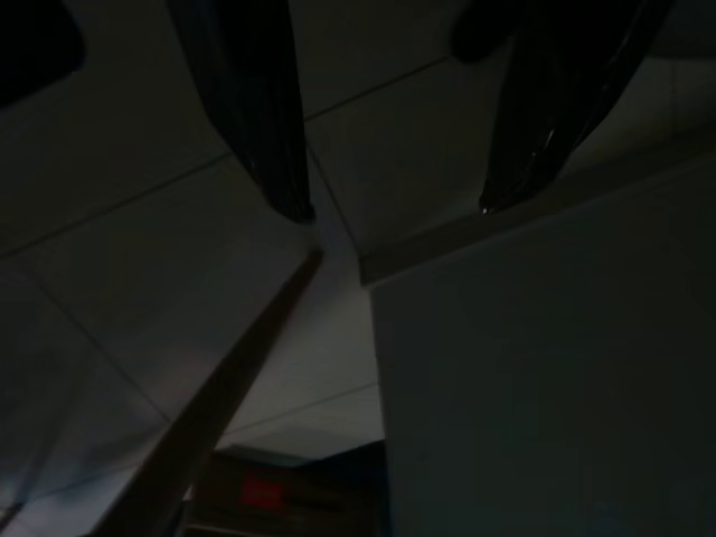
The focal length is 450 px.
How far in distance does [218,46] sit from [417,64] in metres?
0.69

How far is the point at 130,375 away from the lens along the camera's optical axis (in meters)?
1.01

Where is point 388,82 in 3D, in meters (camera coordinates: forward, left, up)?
(0.701, -0.054, 0.303)

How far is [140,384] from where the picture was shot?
102.1 cm

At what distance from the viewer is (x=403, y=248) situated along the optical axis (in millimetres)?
858

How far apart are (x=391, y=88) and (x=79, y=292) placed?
2.389 feet

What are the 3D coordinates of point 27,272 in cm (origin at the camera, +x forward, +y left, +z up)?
(88.1, 65.4, 0.2)

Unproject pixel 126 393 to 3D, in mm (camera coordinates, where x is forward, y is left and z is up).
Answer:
(1034, 534, -280)

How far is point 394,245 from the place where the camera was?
2.795 feet

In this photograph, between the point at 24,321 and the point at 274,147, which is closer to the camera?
the point at 274,147

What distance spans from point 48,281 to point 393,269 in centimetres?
69.1

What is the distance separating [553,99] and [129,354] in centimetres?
106.5

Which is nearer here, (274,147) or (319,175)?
(274,147)

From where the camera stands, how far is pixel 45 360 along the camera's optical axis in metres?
0.98

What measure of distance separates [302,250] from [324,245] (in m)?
0.04

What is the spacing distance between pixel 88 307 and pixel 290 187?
992 millimetres

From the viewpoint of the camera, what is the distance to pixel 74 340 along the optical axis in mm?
954

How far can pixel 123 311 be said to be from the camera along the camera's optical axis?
92.2 centimetres

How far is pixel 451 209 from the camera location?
82.6 cm

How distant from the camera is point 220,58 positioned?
67mm
